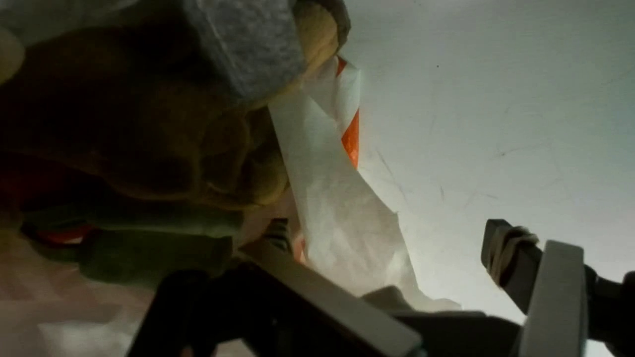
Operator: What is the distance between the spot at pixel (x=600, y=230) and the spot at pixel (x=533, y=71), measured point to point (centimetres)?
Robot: 10.6
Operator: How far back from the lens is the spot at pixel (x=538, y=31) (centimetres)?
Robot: 20.0
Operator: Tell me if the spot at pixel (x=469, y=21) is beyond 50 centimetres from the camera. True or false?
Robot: False.
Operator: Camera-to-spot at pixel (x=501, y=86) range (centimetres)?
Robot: 20.8
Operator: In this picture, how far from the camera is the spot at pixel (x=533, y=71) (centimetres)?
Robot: 20.5
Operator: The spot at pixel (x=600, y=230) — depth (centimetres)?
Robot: 22.2
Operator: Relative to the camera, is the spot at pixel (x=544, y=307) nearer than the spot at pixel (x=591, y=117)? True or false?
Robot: True.
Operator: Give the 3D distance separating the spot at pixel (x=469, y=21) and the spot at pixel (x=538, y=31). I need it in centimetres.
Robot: 3.8
